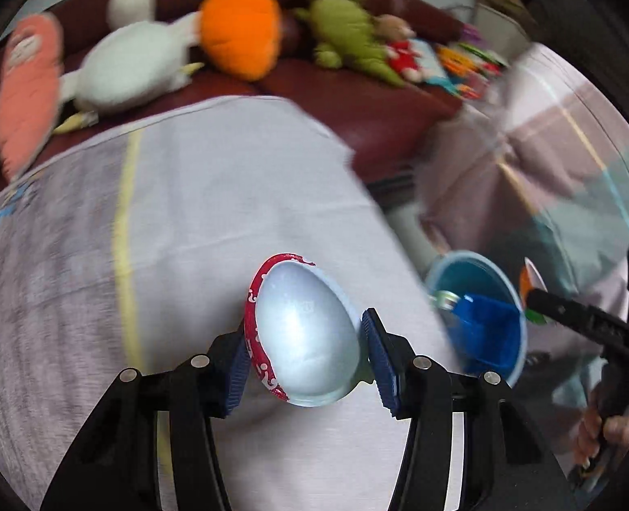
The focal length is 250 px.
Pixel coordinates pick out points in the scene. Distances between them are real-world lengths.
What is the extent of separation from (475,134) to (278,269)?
0.444 m

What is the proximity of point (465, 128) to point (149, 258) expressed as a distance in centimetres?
52.1

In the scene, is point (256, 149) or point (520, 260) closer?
point (256, 149)

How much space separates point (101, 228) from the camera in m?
0.184

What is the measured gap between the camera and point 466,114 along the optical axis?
0.363m

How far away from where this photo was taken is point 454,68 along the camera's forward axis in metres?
0.864

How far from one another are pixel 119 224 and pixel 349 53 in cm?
73.2

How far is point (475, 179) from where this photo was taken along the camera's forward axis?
1.163 ft

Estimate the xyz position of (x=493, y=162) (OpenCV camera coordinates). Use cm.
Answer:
(30.5, -15.6, 32.3)

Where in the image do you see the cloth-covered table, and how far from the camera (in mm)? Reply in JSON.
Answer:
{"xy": [203, 184], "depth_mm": 232}

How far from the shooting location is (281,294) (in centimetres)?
11.0

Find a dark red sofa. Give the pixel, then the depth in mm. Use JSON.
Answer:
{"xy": [357, 107], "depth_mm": 523}

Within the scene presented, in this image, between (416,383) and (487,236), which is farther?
(487,236)

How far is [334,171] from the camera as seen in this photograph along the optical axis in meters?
0.279

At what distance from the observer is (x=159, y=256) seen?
187 millimetres

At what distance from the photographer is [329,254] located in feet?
0.721

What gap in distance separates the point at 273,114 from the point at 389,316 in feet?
0.982

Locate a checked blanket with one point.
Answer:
(561,151)

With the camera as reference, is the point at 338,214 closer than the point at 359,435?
No

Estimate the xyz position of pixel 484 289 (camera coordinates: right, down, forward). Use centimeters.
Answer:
(31.0, 6.2, 37.7)
